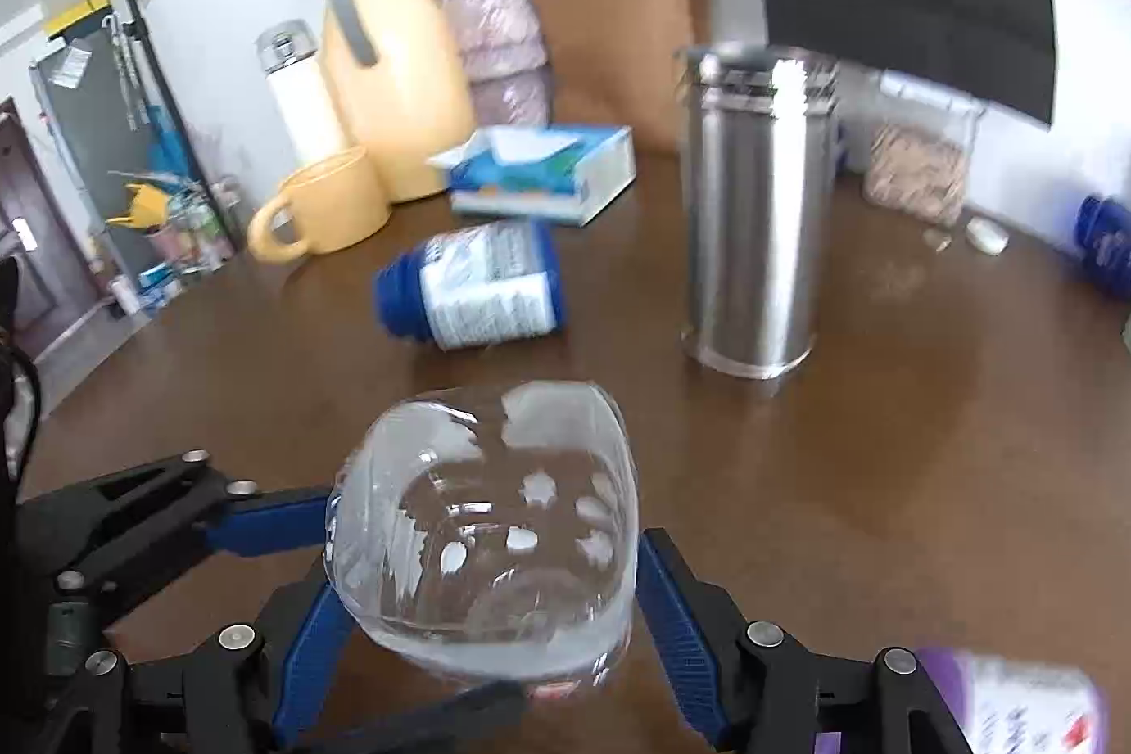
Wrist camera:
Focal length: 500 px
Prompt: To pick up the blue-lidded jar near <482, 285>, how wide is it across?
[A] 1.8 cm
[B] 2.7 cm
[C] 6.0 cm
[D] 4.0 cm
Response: [C]

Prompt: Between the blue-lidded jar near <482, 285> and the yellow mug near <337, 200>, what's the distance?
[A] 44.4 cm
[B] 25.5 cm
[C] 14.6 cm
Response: [B]

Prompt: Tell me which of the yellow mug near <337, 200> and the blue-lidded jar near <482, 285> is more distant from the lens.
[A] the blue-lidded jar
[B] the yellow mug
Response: [B]

